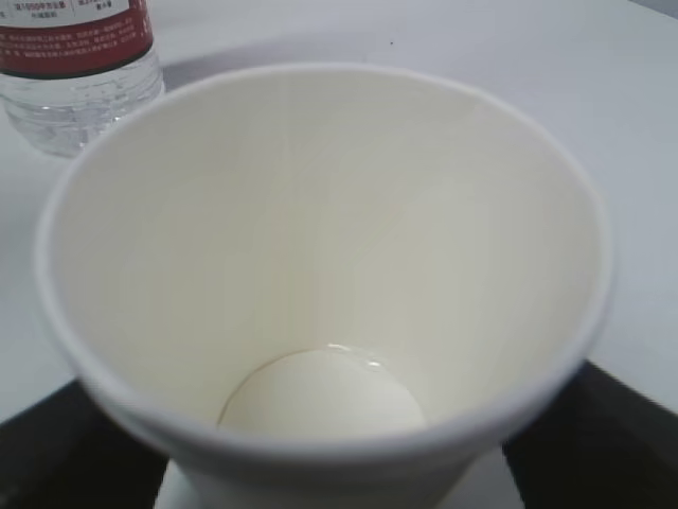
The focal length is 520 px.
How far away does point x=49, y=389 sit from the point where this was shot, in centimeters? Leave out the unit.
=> 14.5
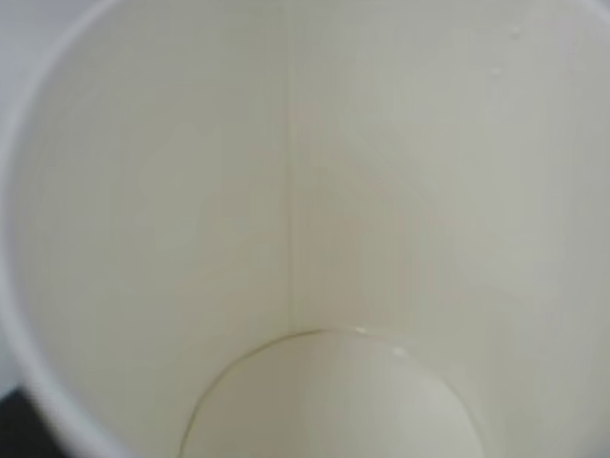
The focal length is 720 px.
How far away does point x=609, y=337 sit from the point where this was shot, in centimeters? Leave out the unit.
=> 8.5
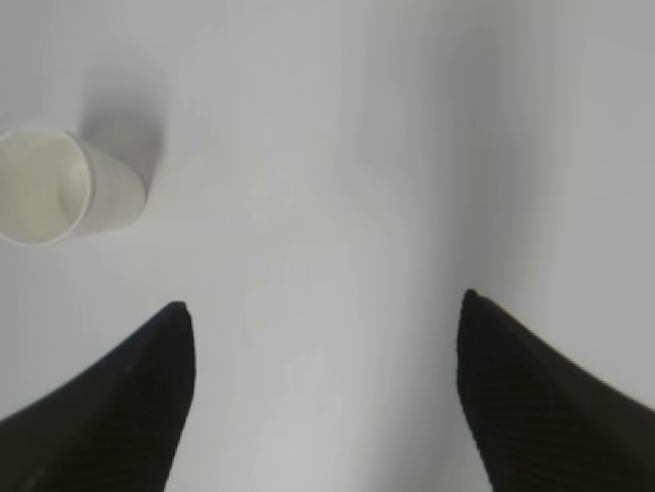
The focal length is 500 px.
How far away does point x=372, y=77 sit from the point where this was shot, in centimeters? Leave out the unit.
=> 37.2
